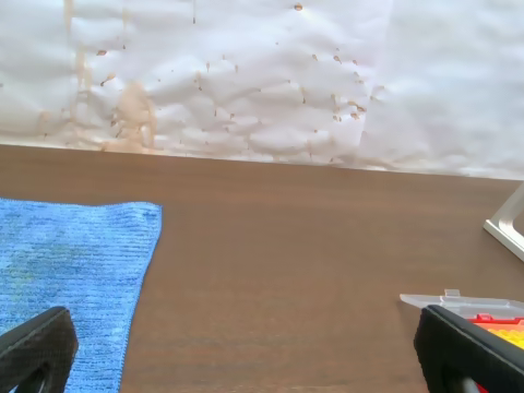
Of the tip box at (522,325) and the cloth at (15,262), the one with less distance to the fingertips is the tip box.
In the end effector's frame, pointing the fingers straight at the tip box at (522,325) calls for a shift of 0.193 m to the right and 0.117 m down.
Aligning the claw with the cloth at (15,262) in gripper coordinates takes 0.232 m to the left and 0.139 m down.
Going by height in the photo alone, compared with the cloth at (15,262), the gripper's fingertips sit lower.
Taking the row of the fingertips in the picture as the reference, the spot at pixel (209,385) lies below it.
